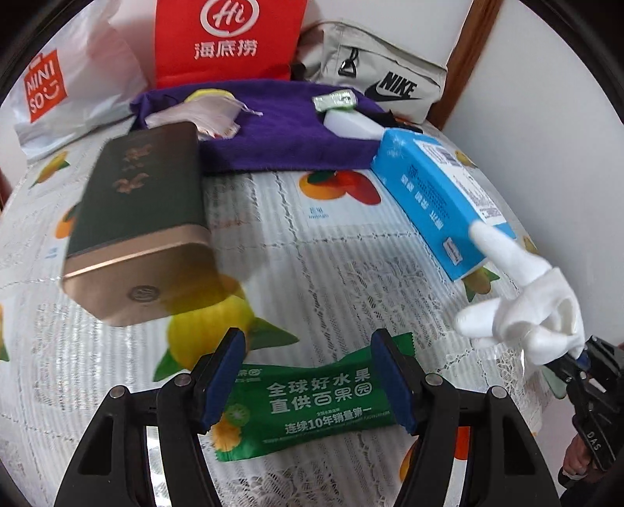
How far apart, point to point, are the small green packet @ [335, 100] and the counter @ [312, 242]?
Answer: I get 21.0 cm.
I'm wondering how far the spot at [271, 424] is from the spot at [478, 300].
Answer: It's about 20.7 cm.
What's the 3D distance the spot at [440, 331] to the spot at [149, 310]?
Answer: roughly 19.8 cm
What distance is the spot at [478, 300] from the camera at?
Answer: I'd estimate 18.8 cm.
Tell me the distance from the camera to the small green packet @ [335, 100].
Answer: It's 24.8 cm away.
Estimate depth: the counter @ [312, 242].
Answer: Close to 17.8 cm.
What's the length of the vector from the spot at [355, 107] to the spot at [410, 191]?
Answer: They're about 20.7 cm apart.
